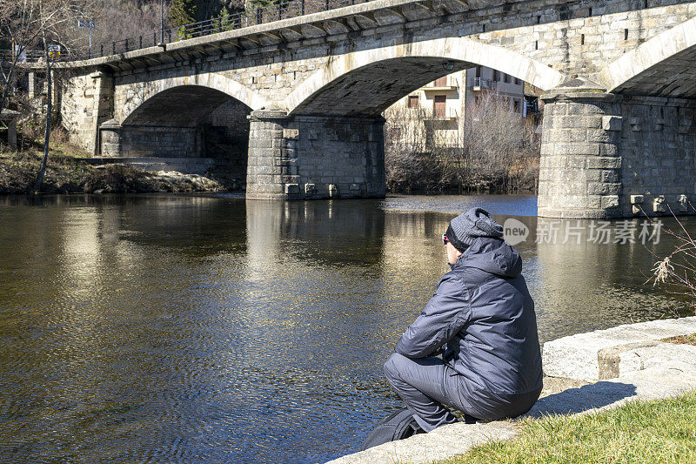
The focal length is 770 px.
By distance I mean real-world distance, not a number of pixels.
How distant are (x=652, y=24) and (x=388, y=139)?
22179mm

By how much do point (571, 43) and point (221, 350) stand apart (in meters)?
14.8

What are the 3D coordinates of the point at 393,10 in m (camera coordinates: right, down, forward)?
(1.31, -6.32, 22.08)

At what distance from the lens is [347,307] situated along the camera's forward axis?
8.45m

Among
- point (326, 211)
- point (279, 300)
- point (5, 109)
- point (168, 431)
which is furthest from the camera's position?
point (5, 109)

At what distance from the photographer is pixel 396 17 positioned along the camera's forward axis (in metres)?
22.4

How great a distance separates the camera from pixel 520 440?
3547 mm

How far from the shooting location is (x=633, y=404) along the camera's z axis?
4000mm

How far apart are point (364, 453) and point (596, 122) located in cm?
1637

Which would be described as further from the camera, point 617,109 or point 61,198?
point 61,198

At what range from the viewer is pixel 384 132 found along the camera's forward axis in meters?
39.5

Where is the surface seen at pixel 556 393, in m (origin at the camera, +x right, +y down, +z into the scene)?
(1.32, 1.02, 4.90)

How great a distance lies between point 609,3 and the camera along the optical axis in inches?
701

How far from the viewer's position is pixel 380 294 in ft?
30.2

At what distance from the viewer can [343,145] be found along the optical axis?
2952 centimetres

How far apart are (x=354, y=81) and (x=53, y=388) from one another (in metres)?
21.7

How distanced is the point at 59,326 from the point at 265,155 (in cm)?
2056

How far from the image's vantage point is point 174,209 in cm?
2352

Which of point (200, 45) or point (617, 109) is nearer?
point (617, 109)

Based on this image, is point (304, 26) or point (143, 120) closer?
point (304, 26)

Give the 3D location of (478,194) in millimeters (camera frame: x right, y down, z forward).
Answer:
(5770, -1660, 34250)

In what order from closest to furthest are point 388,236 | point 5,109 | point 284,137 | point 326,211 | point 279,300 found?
1. point 279,300
2. point 388,236
3. point 326,211
4. point 284,137
5. point 5,109

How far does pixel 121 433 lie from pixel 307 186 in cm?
2380
